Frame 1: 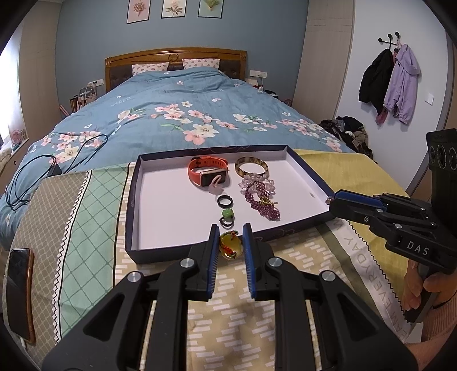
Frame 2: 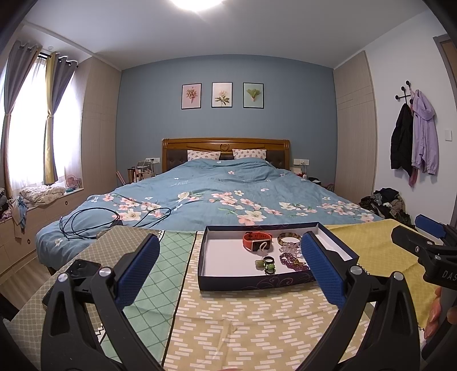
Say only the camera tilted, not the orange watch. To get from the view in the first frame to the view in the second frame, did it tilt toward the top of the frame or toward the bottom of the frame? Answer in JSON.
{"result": "toward the top of the frame"}
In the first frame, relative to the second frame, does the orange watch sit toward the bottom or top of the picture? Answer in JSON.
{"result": "top"}
